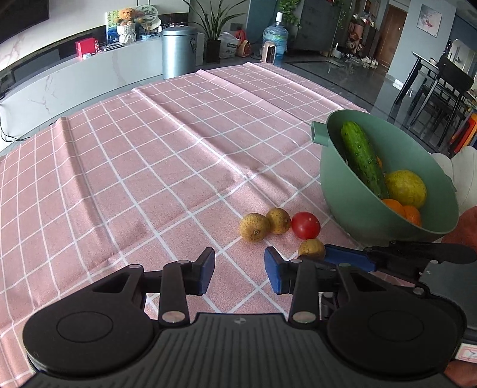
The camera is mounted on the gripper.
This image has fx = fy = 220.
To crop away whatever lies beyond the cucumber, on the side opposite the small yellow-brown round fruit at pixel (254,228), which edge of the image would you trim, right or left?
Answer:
right
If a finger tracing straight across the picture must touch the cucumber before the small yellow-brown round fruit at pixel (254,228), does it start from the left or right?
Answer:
right
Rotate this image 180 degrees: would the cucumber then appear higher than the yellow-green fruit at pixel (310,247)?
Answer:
no
